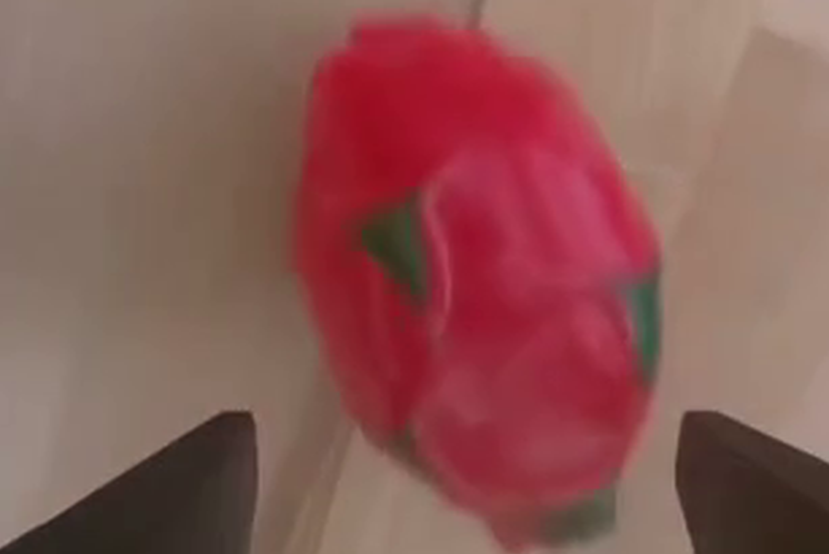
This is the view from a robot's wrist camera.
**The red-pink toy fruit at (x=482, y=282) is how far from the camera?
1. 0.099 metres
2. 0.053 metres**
1. 0.099 metres

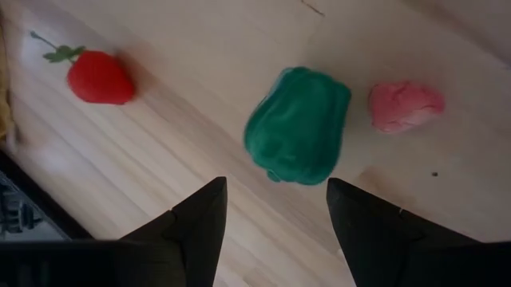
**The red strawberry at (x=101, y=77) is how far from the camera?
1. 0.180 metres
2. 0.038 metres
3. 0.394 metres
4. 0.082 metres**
1. 0.180 metres

